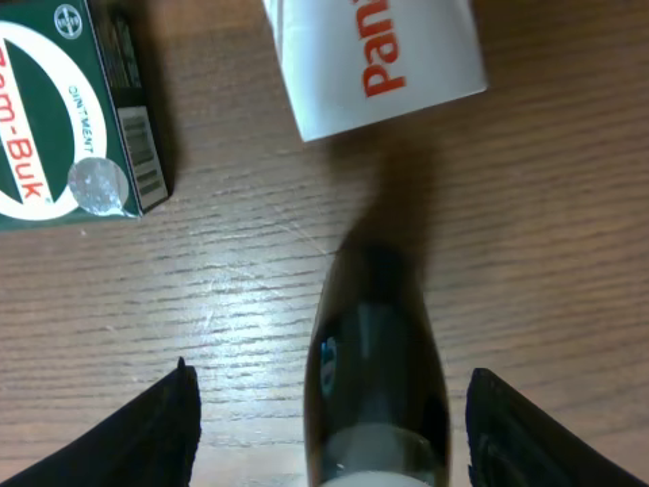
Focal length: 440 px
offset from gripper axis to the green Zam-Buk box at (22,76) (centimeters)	8.7 left; 6.3 up
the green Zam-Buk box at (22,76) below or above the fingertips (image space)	above
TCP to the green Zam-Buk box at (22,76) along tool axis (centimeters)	5.6
